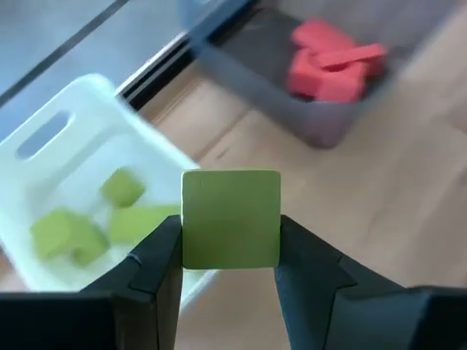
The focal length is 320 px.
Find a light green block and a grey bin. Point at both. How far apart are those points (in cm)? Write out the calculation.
Light green block: at (231, 219), depth ≈ 9.4 cm
Grey bin: at (274, 92), depth ≈ 26.1 cm
Offset across the image ≈ 9.8 cm
Depth offset = 26.1 - 9.4 = 16.7 cm
Total distance = √(offset across the image² + depth offset²) = √(9.8² + 16.7²) = 19.4 cm
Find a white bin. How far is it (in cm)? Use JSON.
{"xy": [13, 165], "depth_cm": 26.9}
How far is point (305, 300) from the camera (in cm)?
7.5
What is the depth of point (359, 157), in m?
0.28
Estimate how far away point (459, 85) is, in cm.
29.1
